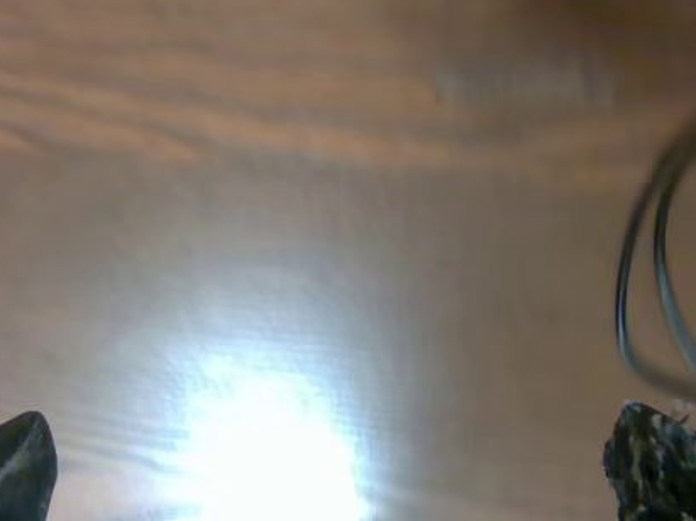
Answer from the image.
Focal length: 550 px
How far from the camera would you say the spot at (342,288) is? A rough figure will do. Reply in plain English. The image puts the spot at (342,288) at a depth of 278 millimetres.
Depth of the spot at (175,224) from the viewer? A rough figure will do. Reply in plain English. The spot at (175,224) sits 282 millimetres from the camera.
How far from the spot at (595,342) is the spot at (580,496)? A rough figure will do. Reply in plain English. In the real scene, the spot at (580,496) and the spot at (595,342) are separated by 81 millimetres, point to point.
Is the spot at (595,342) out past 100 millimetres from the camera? yes
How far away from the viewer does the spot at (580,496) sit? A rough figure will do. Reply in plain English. The spot at (580,496) appears at a camera distance of 281 millimetres.
